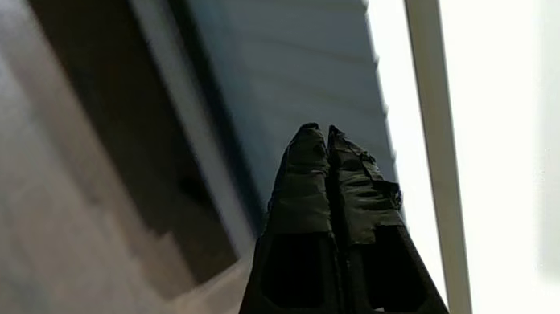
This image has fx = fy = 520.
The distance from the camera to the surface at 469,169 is 234 mm.
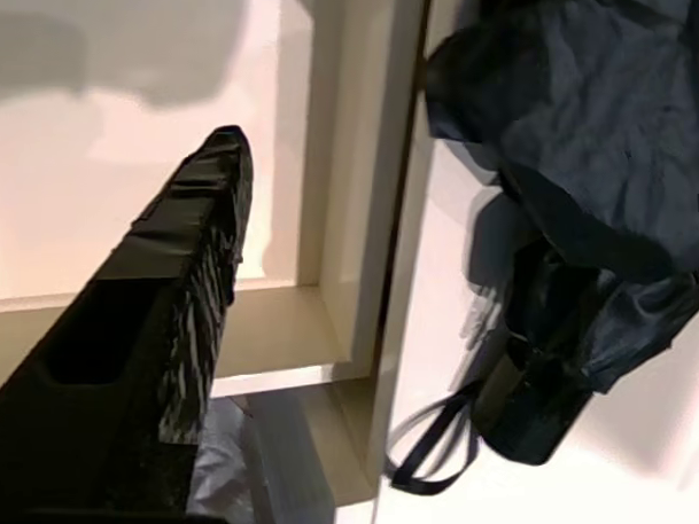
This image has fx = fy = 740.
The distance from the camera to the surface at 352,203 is 366 mm.
